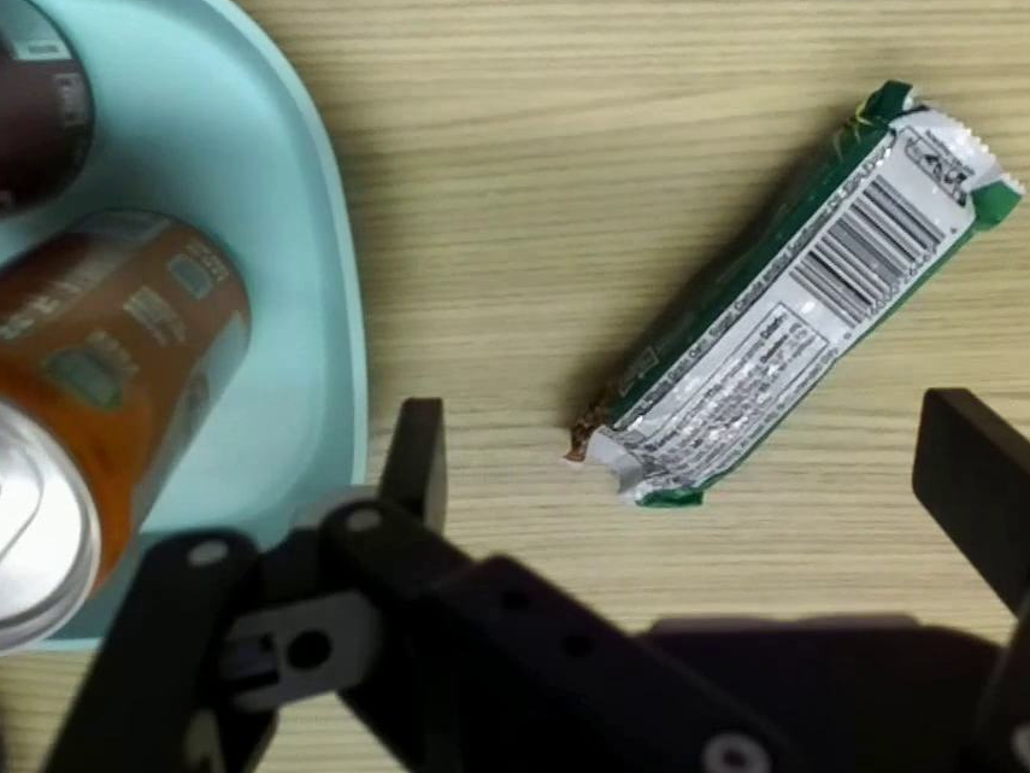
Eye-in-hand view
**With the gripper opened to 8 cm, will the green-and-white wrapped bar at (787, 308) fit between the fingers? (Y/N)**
Y

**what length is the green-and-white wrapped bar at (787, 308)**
12.8 cm

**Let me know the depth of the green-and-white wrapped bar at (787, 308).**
22.1 cm

